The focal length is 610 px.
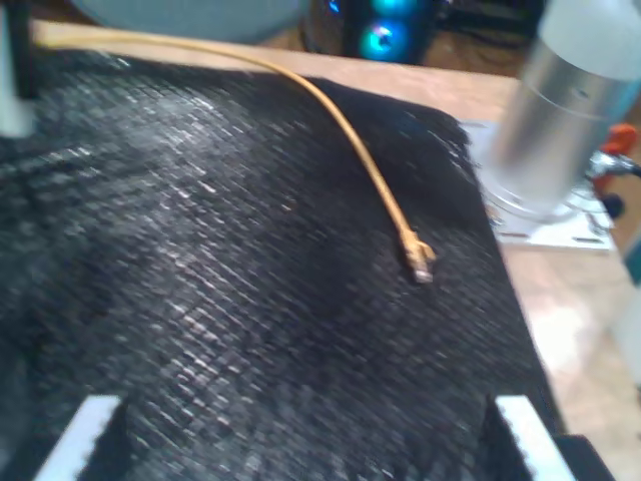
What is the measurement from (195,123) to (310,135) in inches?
3.71

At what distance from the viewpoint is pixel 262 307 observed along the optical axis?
38.1 cm

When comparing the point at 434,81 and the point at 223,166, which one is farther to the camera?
the point at 434,81

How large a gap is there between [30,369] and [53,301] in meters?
0.04

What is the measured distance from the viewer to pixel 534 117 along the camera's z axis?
1.811ft

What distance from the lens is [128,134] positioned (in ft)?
1.55

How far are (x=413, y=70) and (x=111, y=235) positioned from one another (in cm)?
47.3

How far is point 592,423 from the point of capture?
0.46 m

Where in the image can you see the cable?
[347, 128]

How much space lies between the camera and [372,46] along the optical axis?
5.693 ft

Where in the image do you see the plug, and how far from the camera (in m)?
(421,259), 0.430 m

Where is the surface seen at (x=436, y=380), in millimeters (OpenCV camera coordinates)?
(68, 81, 366)

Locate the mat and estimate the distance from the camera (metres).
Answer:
[201, 302], 0.375 metres

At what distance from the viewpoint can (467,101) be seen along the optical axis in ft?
2.37

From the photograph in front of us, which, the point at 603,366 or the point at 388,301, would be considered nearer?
the point at 388,301

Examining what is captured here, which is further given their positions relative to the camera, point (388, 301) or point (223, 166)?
point (223, 166)

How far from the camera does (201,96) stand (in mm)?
514

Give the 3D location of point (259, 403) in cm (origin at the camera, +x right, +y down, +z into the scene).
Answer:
(-3.4, 8.7, 33.6)

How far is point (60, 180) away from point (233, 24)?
3.015 feet

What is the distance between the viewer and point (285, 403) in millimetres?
339
